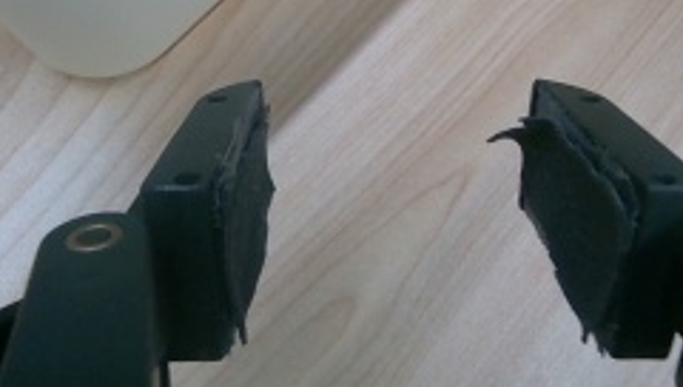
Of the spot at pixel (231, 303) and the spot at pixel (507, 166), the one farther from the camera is the spot at pixel (507, 166).
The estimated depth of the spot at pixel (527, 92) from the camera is 18 cm.
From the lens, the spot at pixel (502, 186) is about 18 cm away.
